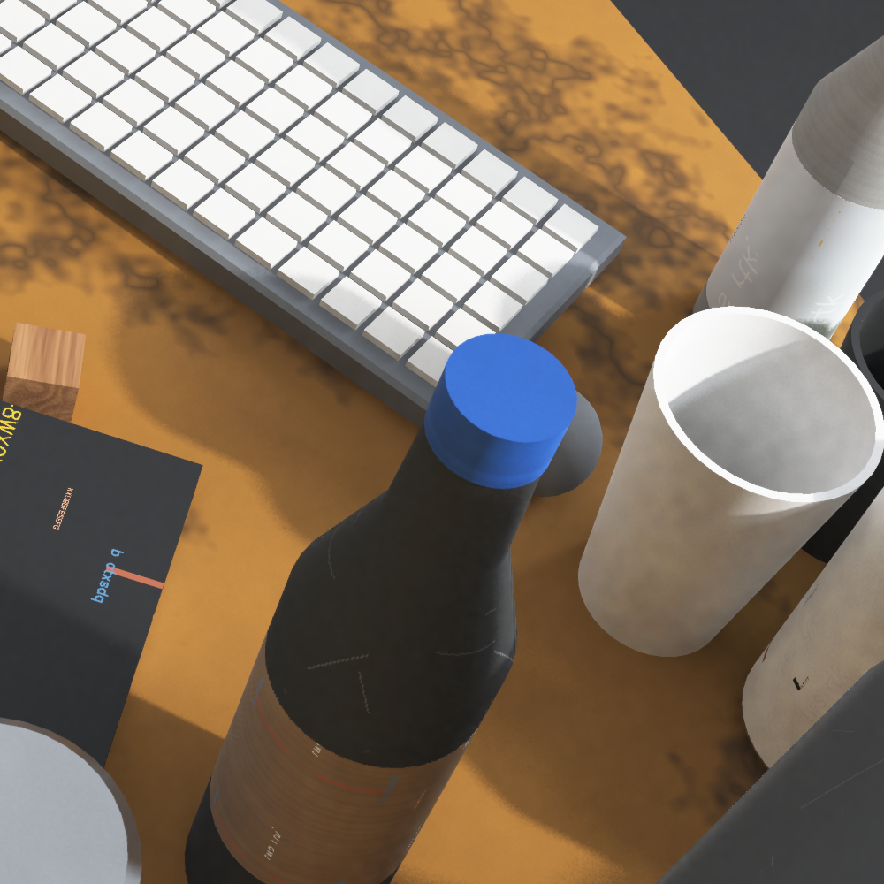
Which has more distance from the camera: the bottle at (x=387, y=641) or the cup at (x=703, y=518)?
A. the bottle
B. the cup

B

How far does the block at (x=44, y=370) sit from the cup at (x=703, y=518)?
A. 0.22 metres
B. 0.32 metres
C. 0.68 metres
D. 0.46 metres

A

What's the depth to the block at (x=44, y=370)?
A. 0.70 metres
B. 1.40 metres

A

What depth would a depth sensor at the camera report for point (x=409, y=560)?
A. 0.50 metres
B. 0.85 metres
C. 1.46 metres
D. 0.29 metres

A

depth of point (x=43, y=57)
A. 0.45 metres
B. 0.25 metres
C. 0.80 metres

C

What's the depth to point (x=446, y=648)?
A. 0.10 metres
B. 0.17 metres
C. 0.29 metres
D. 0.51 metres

D

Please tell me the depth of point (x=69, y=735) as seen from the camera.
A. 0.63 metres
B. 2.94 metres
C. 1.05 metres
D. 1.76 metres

A

